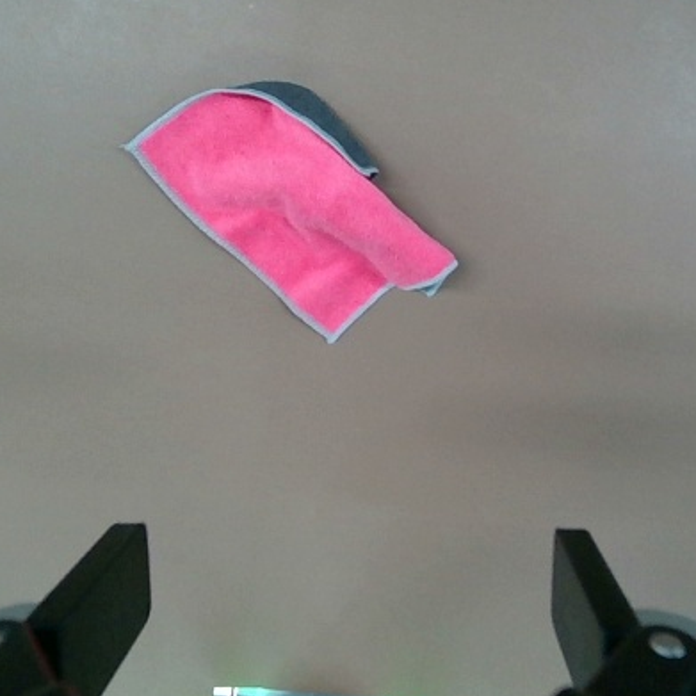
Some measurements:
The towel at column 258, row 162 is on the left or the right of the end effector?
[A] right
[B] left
B
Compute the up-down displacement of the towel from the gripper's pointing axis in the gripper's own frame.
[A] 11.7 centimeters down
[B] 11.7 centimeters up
B
